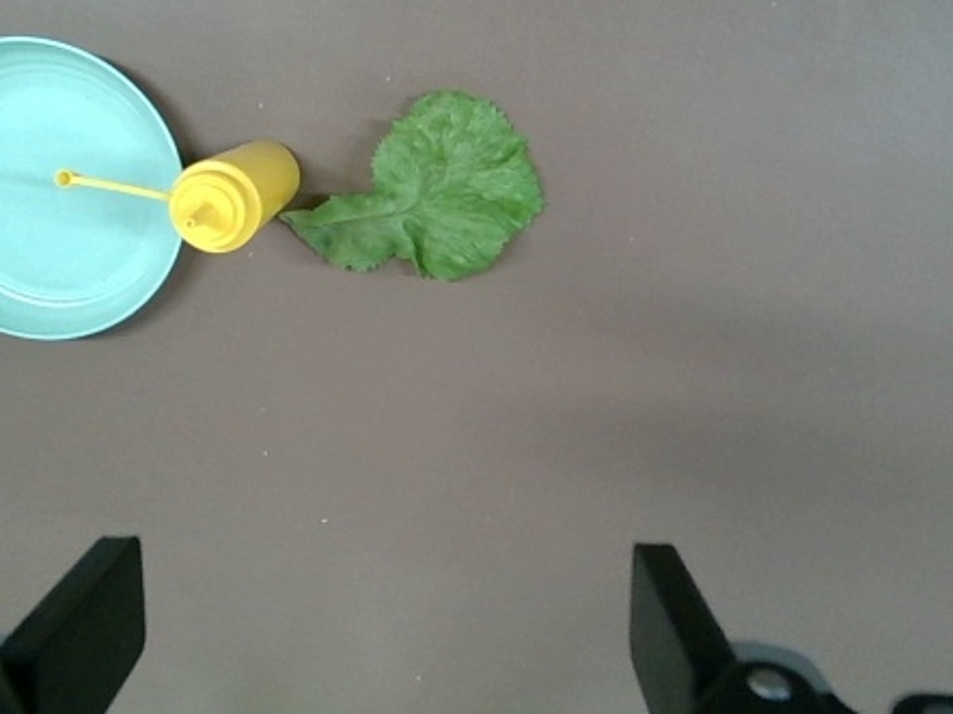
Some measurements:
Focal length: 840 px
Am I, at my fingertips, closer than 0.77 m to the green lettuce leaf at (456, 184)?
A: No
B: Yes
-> B
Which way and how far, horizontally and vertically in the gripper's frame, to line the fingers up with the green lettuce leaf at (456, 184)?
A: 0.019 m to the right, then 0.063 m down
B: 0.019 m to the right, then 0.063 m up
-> B
